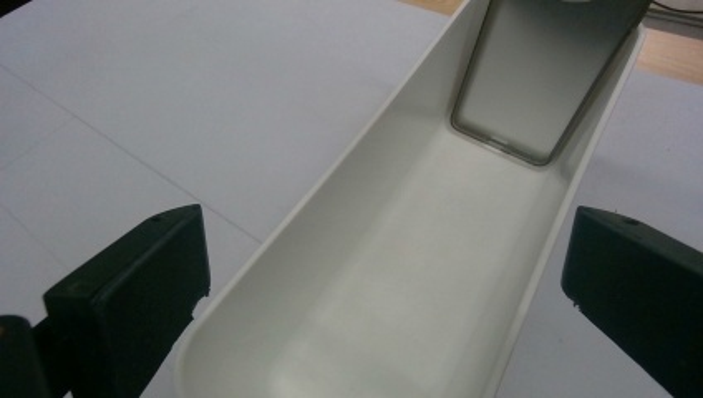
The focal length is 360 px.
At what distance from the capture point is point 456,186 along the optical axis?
261mm

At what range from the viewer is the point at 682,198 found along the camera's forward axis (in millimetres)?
242

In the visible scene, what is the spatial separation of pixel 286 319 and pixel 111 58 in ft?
1.189

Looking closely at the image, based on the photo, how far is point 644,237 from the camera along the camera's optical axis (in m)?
0.072

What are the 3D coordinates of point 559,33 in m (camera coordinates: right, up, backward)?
(0.125, 0.099, -0.214)

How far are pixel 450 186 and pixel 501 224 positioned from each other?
44 millimetres

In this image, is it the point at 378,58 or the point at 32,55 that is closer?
the point at 378,58

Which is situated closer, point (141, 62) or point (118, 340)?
point (118, 340)

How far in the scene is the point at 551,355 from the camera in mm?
200

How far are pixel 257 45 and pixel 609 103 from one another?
0.322 m

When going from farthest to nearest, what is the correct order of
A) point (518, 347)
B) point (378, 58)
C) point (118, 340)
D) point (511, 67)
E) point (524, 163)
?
1. point (378, 58)
2. point (524, 163)
3. point (511, 67)
4. point (518, 347)
5. point (118, 340)

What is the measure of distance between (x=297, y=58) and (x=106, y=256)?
0.329m

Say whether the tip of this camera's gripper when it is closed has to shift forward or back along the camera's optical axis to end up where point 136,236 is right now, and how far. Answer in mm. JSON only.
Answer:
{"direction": "back", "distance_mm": 40}

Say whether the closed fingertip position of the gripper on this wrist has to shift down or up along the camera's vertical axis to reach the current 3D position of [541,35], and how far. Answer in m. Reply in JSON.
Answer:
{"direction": "up", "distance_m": 0.107}

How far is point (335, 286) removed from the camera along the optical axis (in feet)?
0.742

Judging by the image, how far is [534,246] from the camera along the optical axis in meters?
0.227

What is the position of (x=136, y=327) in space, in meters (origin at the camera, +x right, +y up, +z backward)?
(-0.038, -0.023, -0.063)

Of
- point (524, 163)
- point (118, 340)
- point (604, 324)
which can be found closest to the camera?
point (118, 340)

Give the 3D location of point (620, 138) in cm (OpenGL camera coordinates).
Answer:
(20.5, 4.6, -27.2)

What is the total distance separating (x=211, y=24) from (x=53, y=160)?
0.214 metres

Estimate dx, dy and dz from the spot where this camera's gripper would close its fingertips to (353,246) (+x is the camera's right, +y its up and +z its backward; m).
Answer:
(-0.007, -0.025, -0.123)

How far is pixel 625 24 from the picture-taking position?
19.4 cm

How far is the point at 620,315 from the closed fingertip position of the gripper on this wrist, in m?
0.063

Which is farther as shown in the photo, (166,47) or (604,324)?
(166,47)

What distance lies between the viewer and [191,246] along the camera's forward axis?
8.1 centimetres

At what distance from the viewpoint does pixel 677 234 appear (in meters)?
0.230

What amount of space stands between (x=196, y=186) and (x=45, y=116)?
7.68 inches
